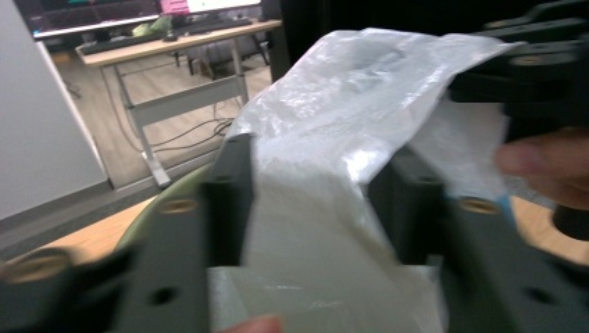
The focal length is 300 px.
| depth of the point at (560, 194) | 0.15 meters |
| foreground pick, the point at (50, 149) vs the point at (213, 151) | the point at (50, 149) |
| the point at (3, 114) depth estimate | 1.31 meters |
